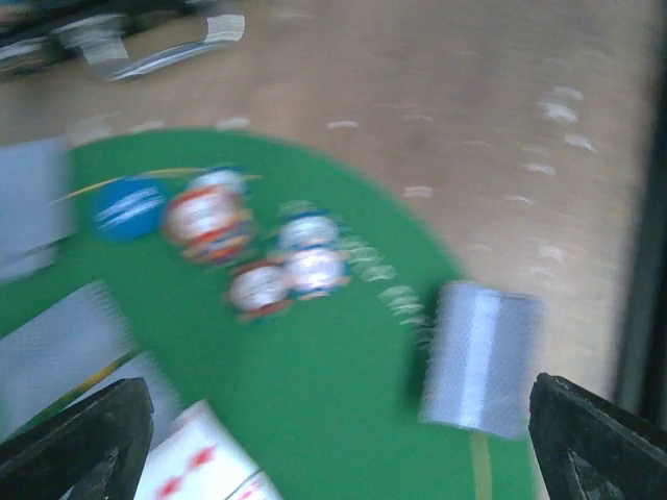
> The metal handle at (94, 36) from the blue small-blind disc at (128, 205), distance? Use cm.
It comes to 13.5 cm.
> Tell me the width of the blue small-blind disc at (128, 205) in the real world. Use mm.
About 53 mm.
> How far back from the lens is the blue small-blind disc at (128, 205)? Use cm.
29.3 cm or so.
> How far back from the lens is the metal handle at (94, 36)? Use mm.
Maybe 306 mm.
